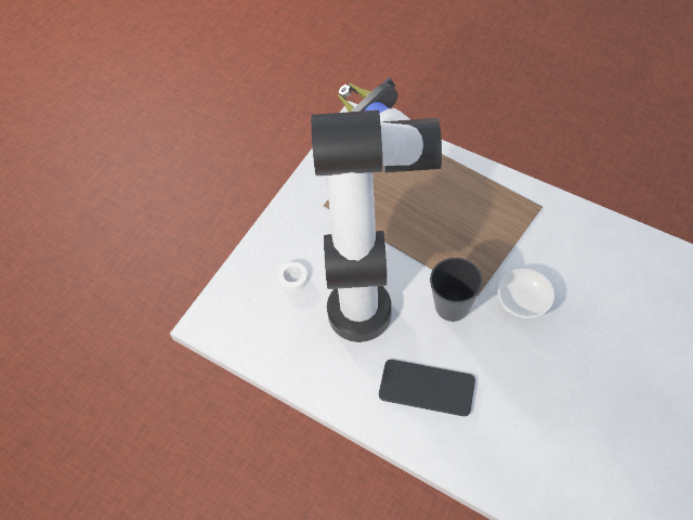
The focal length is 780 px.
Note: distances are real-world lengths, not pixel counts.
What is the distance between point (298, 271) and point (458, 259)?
286 mm

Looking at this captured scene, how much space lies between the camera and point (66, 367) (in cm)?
197.5

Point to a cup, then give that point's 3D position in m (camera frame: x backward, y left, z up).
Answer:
(455, 287), at (-1.324, -0.185, -0.047)

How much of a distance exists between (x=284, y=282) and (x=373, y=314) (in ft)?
0.56

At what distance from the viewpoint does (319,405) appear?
124.4 centimetres

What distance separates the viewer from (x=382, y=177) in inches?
57.74

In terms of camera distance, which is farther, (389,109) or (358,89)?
(358,89)

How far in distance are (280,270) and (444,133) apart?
1102 millimetres

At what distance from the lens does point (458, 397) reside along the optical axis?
1.23 m

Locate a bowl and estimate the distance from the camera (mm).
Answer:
(525, 293), 1325 mm

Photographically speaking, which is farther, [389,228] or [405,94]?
[405,94]

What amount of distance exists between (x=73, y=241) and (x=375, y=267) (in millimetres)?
1316

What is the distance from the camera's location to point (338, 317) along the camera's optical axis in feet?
4.21

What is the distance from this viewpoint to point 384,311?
4.217 ft

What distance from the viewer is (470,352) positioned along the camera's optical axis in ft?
4.19

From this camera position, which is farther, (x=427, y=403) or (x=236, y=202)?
(x=236, y=202)

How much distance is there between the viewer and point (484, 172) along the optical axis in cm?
146.3

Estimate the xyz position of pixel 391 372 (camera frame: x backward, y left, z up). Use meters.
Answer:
(-1.259, -0.072, -0.181)

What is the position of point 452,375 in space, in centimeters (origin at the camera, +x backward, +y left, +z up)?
(-125.1, -16.9, -18.5)

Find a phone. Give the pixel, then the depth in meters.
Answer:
(427,387), 1.242 meters
